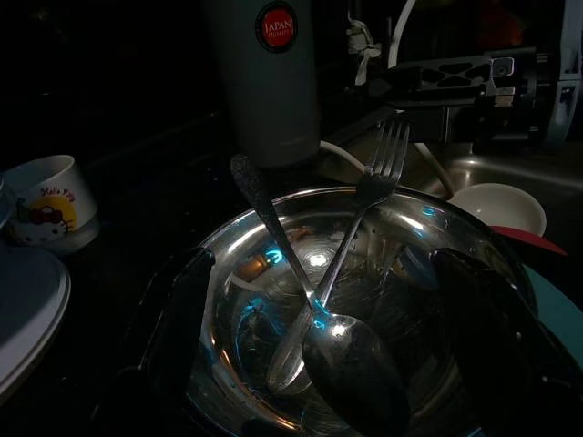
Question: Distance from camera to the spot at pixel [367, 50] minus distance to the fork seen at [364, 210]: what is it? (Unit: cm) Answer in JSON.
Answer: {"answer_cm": 40.0}

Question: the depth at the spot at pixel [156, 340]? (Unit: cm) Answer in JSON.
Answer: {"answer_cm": 7.0}

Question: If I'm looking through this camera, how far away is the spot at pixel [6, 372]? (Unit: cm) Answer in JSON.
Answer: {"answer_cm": 24.9}

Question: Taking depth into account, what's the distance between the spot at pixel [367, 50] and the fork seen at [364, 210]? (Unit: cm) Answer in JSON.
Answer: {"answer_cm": 49.0}

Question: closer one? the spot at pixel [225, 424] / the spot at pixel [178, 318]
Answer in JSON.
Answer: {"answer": "spot at pixel [178, 318]"}

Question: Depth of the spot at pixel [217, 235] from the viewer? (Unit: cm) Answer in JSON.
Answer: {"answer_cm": 19.9}

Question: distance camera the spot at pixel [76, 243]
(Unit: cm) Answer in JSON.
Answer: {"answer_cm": 38.9}

